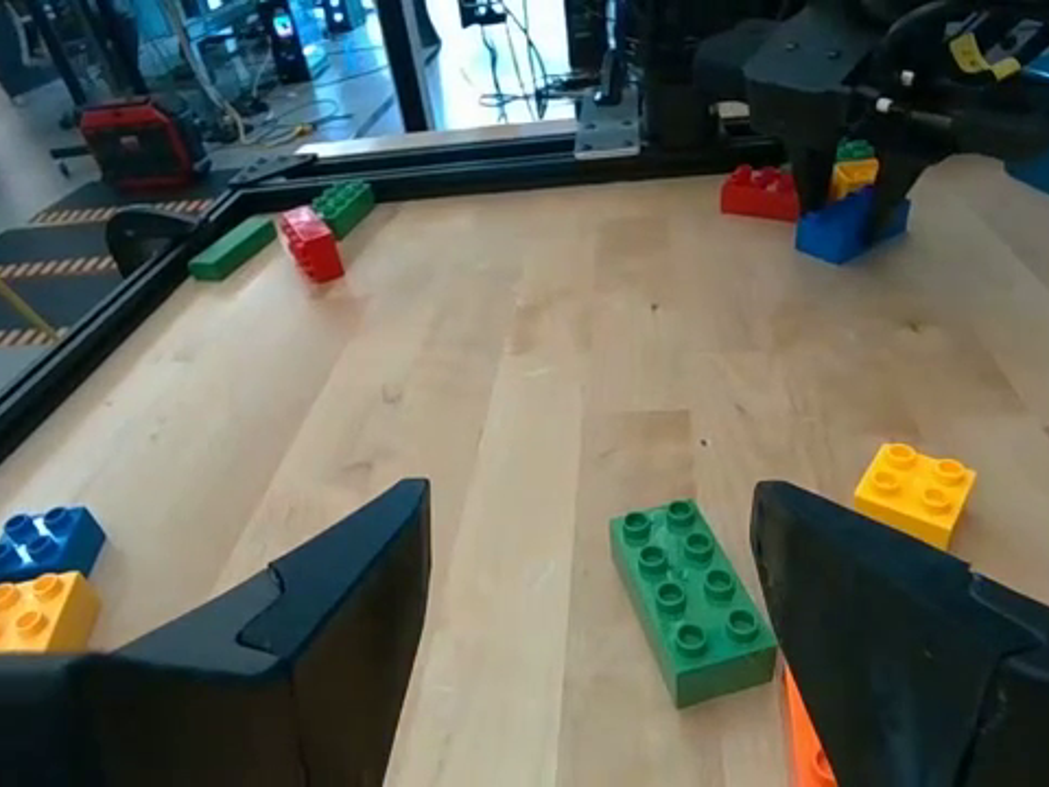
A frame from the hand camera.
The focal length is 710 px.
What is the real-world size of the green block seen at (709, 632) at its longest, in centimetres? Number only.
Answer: 6.4
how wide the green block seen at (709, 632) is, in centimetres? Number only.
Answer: 3.3
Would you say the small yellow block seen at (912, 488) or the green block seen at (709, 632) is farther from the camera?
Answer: small yellow block
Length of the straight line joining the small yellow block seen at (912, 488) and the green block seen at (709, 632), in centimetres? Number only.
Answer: 9.5
